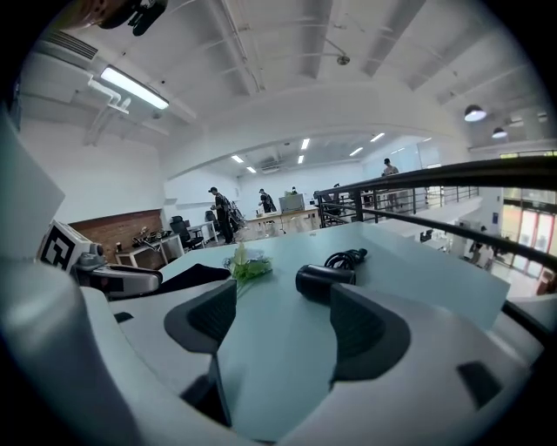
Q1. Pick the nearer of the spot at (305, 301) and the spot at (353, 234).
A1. The spot at (305, 301), by the look of it.

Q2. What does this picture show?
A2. A fisheye view past two dark gripper fingers shows a pale blue-green tabletop holding a black object with a cord and a leafy green item, with people standing in a bright white workspace beyond.

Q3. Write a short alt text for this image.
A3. A gripper reaches over a pale table beside a black railing in a bright, open workspace.

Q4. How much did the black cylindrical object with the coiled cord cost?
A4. Can't tell from the photo.

